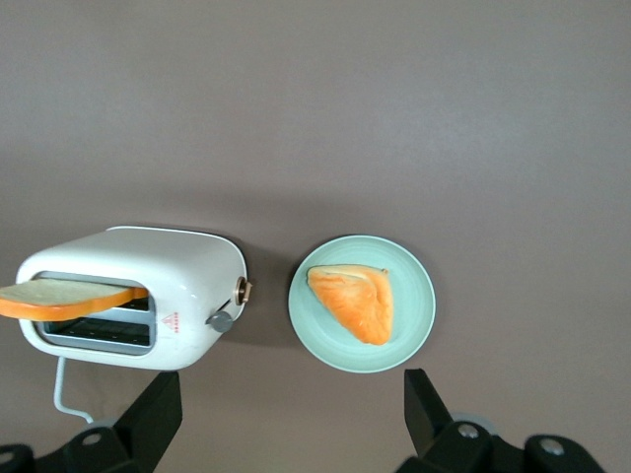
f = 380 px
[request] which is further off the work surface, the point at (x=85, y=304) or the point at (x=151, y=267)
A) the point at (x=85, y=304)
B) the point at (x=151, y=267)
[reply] A
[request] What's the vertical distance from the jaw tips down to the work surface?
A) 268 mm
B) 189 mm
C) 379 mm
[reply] C
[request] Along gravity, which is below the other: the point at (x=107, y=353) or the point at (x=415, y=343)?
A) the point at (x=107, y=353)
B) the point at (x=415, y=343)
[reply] B
